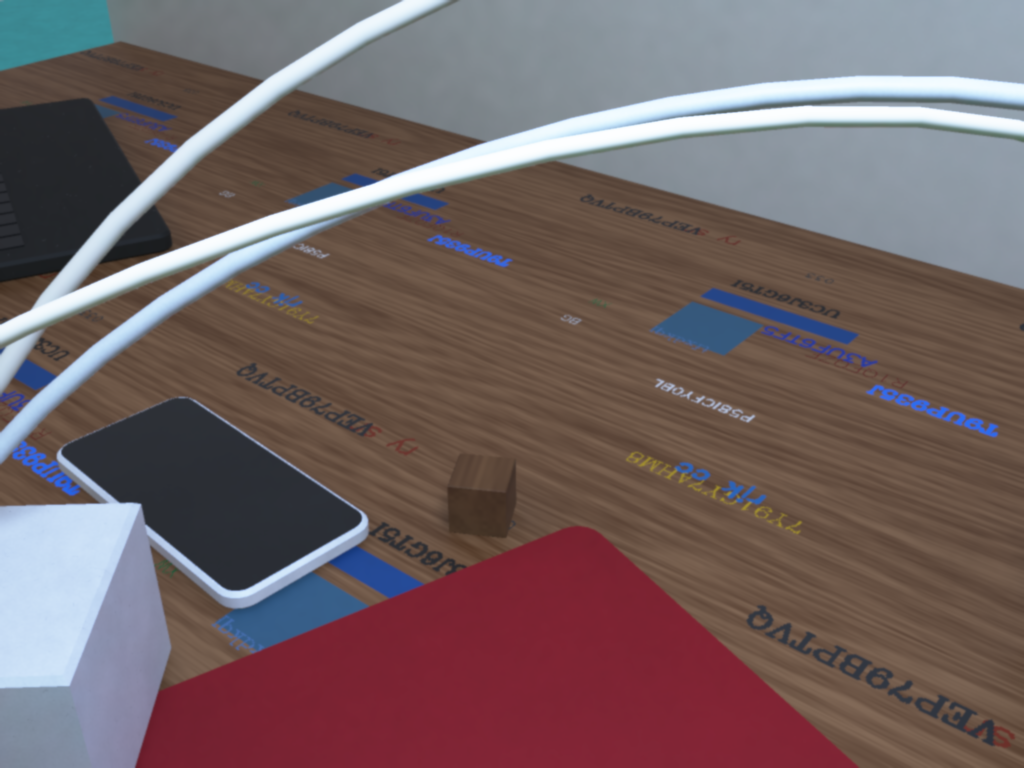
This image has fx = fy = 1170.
- the phone seen at (215, 500) camera depth (centimetres): 48
- which farther the surface at (203, 446) or the surface at (418, 62): surface at (418, 62)
- the surface at (567, 336) compared to the cube seen at (482, 495), nearer: cube seen at (482, 495)
- camera depth of the surface at (489, 747) (centimetres): 38
- the surface at (45, 116) depth from viewpoint (centimetres): 89
- depth of the surface at (122, 602) (centimetres): 36
- the surface at (755, 405) distance from lens (centimetres): 56
